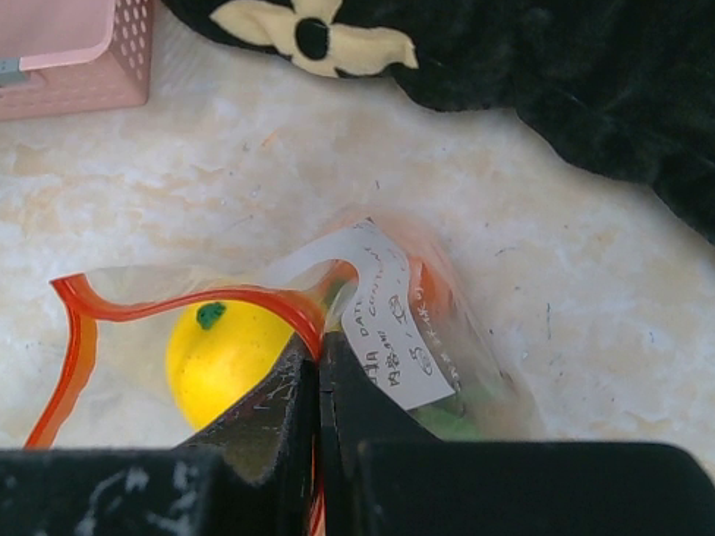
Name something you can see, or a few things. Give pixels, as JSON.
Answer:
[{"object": "zipper", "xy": [76, 344]}, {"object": "white label", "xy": [387, 318]}]

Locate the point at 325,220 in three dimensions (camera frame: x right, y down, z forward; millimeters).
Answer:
(-23, -35, 417)

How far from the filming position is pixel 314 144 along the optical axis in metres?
0.43

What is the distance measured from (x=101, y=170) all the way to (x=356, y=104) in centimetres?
20.6

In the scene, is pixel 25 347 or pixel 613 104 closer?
pixel 613 104

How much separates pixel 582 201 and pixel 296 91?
0.752ft

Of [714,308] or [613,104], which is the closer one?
[613,104]

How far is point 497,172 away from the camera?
42.0 centimetres

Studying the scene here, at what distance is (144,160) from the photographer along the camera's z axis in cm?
44.0

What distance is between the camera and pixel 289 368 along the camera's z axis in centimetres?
11.0

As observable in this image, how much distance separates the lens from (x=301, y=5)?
0.39 meters

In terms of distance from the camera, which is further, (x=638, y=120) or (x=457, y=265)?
(x=457, y=265)

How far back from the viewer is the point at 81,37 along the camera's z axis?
46.9 centimetres

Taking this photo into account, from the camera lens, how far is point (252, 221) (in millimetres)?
421

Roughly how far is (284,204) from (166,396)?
159mm

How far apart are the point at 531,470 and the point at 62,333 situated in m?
0.44

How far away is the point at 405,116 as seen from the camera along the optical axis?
1.432 feet

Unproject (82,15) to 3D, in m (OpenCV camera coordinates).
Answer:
(-0.235, -0.216, 0.475)
